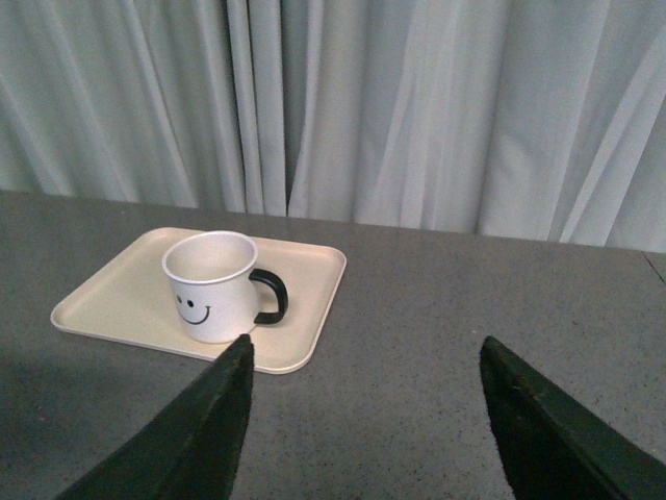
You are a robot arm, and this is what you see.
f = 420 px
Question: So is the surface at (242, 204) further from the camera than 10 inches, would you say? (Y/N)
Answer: Y

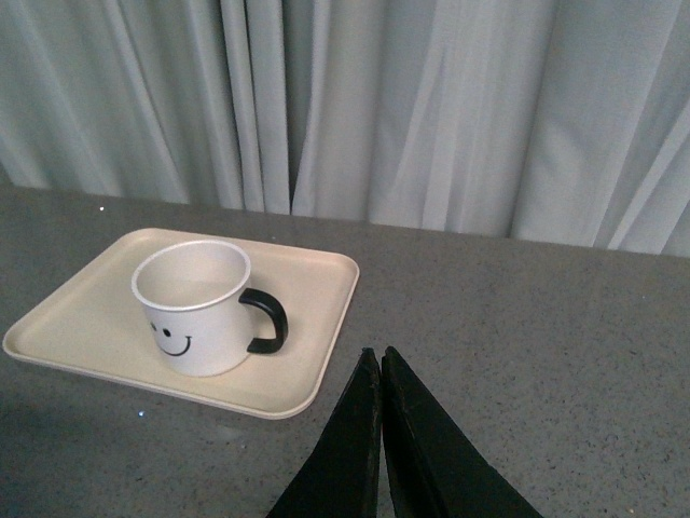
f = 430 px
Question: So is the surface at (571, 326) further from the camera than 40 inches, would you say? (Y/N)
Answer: N

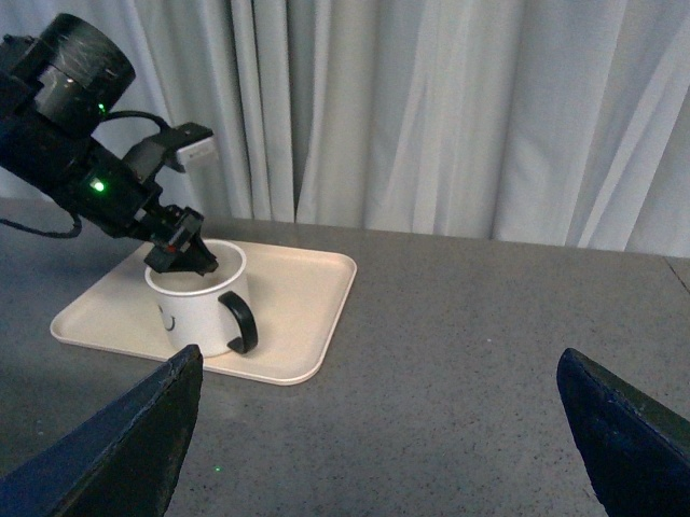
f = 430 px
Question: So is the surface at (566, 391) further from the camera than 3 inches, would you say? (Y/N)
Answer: Y

